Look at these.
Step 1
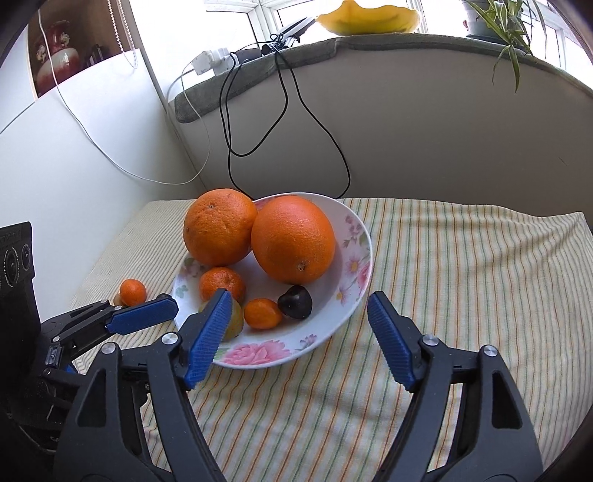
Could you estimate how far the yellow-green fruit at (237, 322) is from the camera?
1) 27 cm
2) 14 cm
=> 2
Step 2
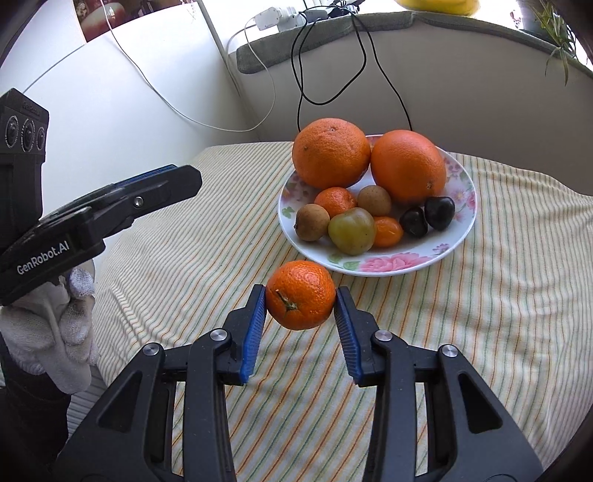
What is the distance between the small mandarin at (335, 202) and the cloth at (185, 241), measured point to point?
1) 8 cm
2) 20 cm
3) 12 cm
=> 2
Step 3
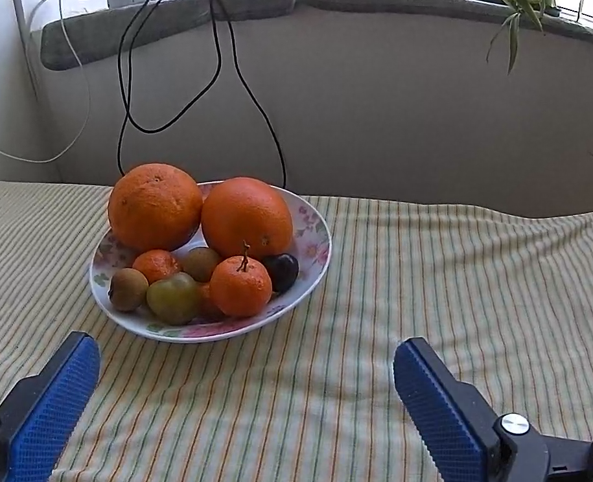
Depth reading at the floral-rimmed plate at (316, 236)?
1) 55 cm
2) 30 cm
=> 2
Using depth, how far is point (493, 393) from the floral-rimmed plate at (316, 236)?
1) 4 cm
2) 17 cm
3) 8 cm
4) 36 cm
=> 2
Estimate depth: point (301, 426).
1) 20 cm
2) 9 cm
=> 1
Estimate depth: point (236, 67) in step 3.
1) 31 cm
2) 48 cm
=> 2
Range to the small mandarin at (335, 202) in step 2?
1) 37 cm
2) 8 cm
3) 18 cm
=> 3
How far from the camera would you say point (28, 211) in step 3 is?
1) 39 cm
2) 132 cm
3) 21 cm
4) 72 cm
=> 1
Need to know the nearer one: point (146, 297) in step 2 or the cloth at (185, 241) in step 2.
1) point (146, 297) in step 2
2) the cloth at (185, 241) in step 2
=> 1
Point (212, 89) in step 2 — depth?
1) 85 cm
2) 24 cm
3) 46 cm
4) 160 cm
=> 3
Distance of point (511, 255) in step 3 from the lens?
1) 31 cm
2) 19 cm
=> 1
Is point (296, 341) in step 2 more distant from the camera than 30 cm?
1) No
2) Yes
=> 1
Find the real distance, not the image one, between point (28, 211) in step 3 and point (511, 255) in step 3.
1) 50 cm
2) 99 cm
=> 1
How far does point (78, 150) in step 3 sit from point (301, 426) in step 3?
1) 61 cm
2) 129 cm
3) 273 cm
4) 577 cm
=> 1
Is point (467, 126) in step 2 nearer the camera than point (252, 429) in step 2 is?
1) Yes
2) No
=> 2
